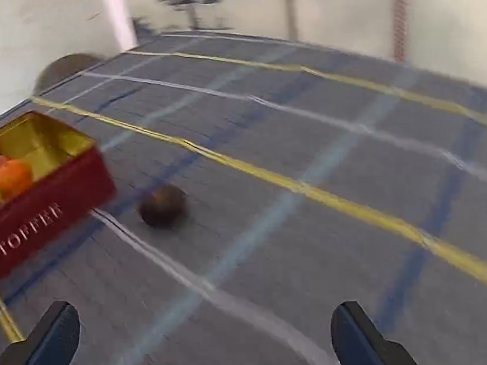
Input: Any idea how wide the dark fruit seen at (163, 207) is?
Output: around 3.4cm
